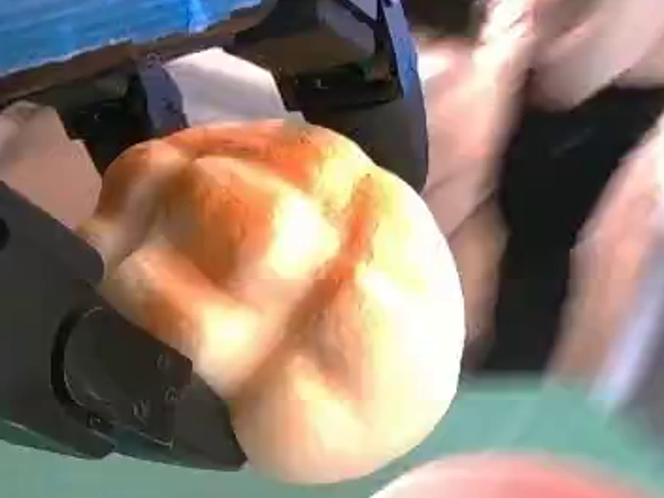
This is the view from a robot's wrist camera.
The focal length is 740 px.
i need the depth for the spot at pixel <525, 446>
(Unit: inches) Answer in a sentence.
The range from the camera to the spot at pixel <525, 446> is 21.7 in.

The spot at pixel <104, 493> is it farther from camera than the spot at pixel <651, 483>?
no

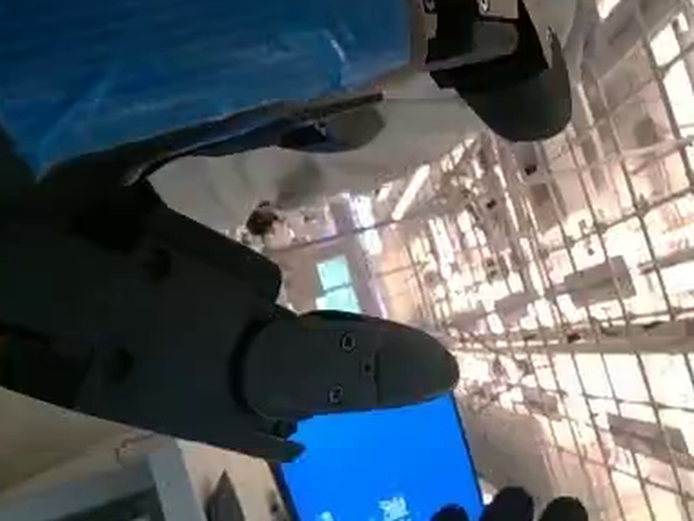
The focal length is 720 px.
i need the depth for the spot at pixel <336, 487>
(Unit: inches) Answer in a sentence.
The range from the camera to the spot at pixel <336, 487> is 47.4 in.

